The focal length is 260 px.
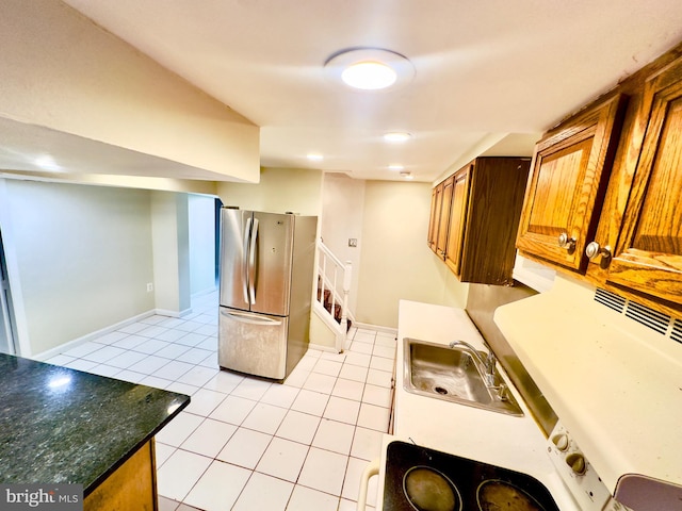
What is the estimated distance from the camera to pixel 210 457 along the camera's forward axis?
1.83 meters

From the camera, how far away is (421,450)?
105 centimetres

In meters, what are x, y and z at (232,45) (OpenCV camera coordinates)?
(-0.27, -0.52, 0.66)

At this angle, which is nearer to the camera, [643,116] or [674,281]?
[674,281]

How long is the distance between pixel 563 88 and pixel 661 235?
20.3 inches

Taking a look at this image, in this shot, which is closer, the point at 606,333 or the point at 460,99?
the point at 606,333

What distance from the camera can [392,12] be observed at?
511 millimetres

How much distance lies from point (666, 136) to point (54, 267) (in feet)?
14.2

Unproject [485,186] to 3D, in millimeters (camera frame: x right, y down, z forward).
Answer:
(865, -412, 1582)

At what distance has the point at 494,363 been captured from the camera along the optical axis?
5.23 ft

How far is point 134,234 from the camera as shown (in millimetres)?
3582

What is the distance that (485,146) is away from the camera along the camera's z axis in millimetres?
1479

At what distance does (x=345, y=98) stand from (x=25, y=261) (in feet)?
11.5

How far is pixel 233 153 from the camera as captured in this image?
1213 mm

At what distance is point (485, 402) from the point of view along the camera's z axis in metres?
1.54

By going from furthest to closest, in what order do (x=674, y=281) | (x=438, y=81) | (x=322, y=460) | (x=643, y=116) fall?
1. (x=322, y=460)
2. (x=438, y=81)
3. (x=643, y=116)
4. (x=674, y=281)

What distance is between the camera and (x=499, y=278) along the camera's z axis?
167 centimetres

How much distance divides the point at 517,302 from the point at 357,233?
2950 mm

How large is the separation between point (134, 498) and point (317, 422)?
1425 millimetres

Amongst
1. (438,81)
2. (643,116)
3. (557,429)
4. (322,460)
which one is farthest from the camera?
(322,460)

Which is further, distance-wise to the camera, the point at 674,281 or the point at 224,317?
the point at 224,317

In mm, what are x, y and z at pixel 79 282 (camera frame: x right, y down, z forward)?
(-3006, 312, 3035)

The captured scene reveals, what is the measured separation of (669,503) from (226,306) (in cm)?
282
